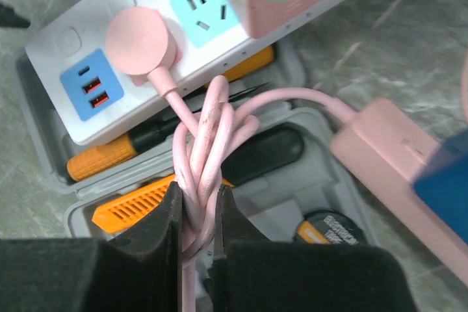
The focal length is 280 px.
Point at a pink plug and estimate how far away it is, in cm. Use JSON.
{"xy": [141, 45], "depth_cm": 14.9}
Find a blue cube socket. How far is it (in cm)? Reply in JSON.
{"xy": [89, 80], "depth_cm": 17.1}
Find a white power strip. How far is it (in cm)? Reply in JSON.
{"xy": [64, 49], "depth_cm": 17.3}
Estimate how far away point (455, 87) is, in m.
0.197
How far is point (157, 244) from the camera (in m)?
0.069
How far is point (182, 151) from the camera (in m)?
0.142
